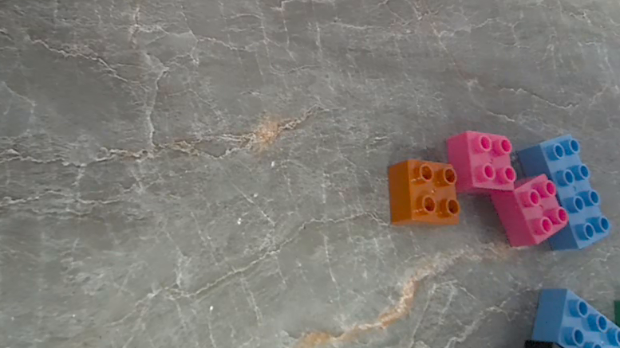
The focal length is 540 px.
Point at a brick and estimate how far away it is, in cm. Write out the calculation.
Position in the image: (531, 212)
Opposite edges: (502, 223), (557, 201)
Span in pixels = √((557 − 502)² + (223 − 201)²) = 59 px
True span ≈ 3.7 cm
Distance = focal length × true span ÷ span in pixels = 540 × 3.7 ÷ 59 = 33.9 cm
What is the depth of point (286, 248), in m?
0.28
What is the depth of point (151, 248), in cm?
24.8
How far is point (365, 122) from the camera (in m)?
0.32
